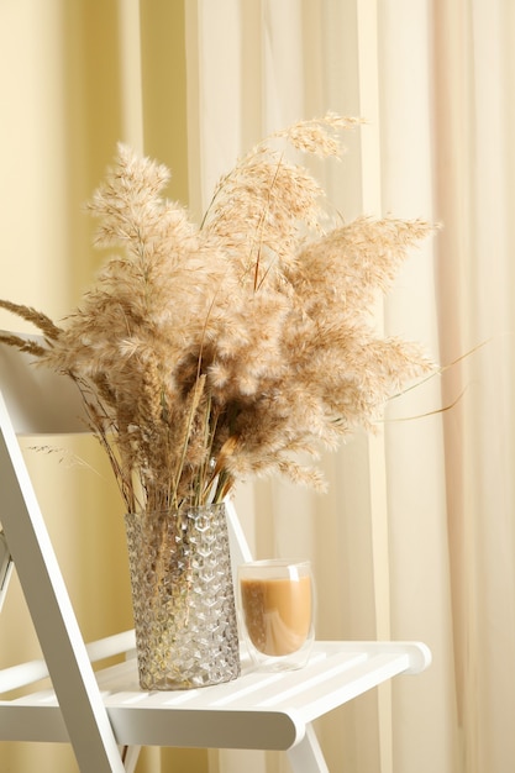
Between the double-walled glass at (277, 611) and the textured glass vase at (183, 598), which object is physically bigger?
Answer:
textured glass vase
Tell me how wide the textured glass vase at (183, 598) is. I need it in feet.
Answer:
0.3
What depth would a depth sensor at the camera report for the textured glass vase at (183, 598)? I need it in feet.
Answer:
5.6
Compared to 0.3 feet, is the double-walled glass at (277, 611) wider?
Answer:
no
